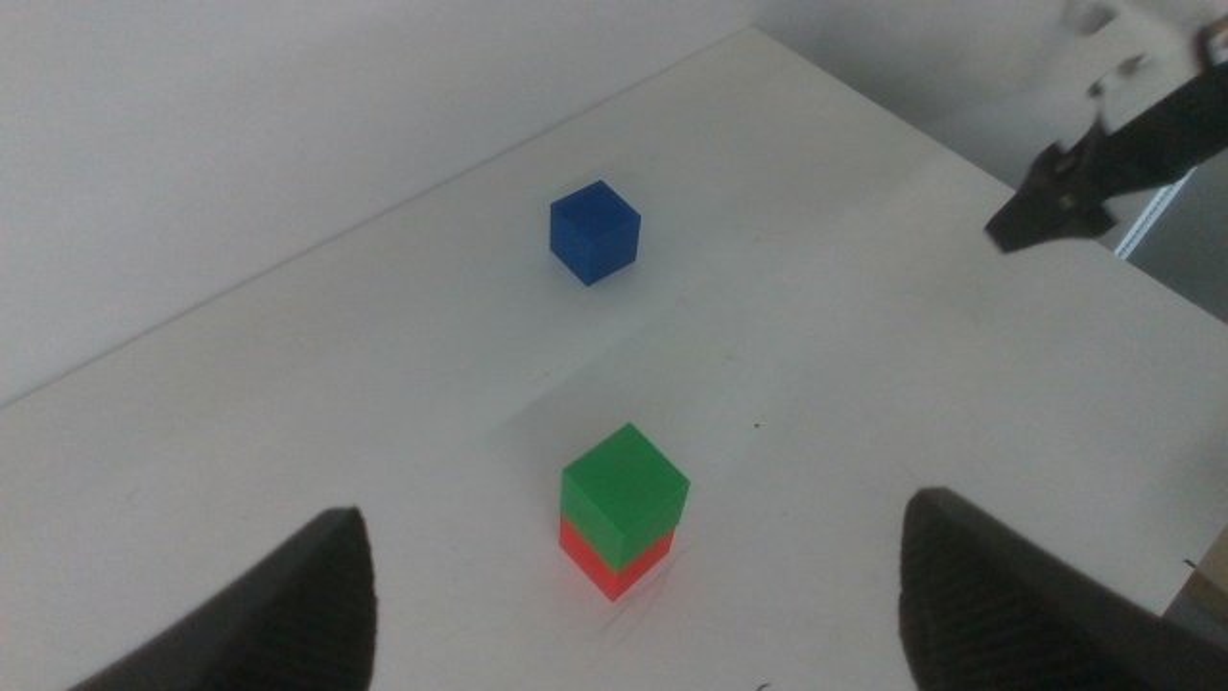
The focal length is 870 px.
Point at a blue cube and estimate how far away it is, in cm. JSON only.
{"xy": [593, 229], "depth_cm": 68.0}
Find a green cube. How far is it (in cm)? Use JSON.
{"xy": [628, 478], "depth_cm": 48.3}
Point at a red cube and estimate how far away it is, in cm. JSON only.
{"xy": [588, 559], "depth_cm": 53.2}
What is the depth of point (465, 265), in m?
0.72
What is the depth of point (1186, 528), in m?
0.58
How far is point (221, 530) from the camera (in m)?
0.57
